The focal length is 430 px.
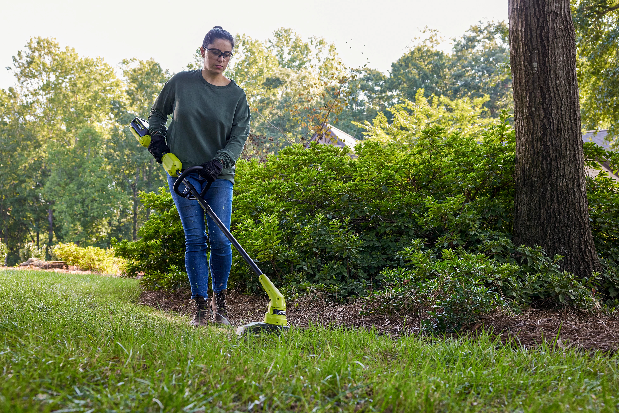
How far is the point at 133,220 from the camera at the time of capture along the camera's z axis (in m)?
33.2

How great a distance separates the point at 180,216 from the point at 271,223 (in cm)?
92

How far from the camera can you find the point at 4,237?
3312 centimetres

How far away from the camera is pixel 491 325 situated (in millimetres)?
2764

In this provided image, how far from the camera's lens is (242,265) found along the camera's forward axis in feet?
14.1

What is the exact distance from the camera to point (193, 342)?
2.09 metres

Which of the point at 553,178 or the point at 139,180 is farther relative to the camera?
the point at 139,180

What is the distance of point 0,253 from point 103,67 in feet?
66.8

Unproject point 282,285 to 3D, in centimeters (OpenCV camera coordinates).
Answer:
(-25, 75, 410)

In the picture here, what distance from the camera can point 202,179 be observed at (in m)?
3.27

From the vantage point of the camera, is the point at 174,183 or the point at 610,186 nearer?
the point at 174,183

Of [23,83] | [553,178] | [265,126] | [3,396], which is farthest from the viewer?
[23,83]

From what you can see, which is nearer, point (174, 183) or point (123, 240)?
point (174, 183)

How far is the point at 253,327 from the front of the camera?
2447mm

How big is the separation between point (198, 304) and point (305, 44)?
42015 millimetres

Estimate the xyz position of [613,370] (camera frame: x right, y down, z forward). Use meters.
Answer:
(1.35, 0.73, 1.92)

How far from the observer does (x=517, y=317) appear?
2885mm

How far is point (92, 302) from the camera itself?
3.73 m

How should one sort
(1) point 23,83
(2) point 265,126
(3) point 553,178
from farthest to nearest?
(1) point 23,83 → (2) point 265,126 → (3) point 553,178

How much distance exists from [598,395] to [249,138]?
33.5 ft

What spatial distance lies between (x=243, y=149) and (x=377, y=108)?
1372 inches

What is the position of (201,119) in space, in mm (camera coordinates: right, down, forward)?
(-808, -654, 3244)

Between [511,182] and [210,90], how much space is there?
9.85 feet
